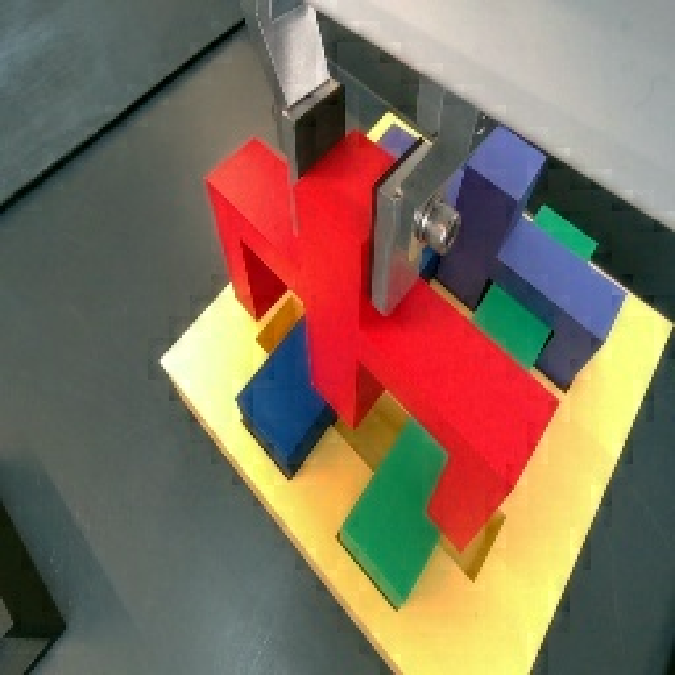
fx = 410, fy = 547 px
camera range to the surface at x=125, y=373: 30.7 cm
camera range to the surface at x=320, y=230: 13.7 cm
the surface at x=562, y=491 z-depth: 22.1 cm
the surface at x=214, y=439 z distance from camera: 25.5 cm
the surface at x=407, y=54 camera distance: 8.0 cm
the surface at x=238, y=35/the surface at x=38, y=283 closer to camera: the surface at x=38, y=283
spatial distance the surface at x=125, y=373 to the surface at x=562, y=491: 29.6 cm
